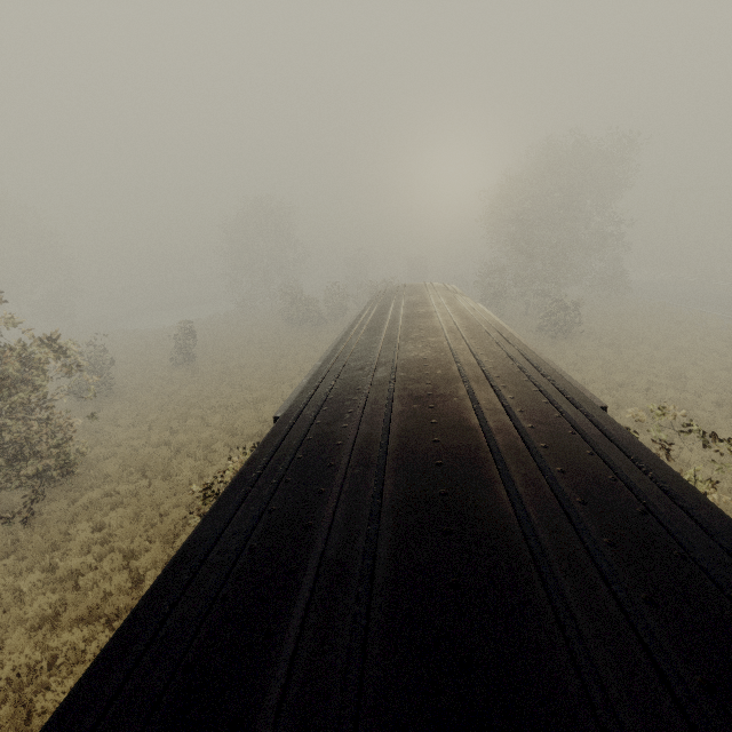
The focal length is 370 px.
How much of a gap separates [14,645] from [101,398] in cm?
1799

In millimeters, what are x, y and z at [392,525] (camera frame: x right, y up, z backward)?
(155, -922, -2115)

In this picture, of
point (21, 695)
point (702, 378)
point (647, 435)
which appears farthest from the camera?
point (702, 378)

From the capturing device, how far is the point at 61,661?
6891 mm

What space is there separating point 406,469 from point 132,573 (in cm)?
1017

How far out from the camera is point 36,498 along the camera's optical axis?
35.3 ft

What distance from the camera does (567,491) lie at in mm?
2355

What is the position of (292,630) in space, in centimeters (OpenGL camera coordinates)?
(-32, -115, -159)

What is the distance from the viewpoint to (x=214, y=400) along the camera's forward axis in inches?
770

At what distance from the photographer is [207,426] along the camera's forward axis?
56.9ft

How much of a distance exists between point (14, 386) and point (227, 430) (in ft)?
24.5

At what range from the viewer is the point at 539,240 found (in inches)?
1224

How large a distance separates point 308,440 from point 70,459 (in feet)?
39.0

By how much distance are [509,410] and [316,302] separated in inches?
1352

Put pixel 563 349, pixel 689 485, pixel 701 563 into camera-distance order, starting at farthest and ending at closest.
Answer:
1. pixel 563 349
2. pixel 689 485
3. pixel 701 563

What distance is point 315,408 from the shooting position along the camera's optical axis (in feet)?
13.5

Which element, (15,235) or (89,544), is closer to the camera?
(89,544)

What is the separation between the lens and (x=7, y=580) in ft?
28.6

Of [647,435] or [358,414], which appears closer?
[358,414]

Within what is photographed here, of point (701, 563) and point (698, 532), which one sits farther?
point (698, 532)

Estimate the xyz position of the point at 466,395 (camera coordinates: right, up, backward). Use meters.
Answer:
(1.05, -0.31, -3.83)
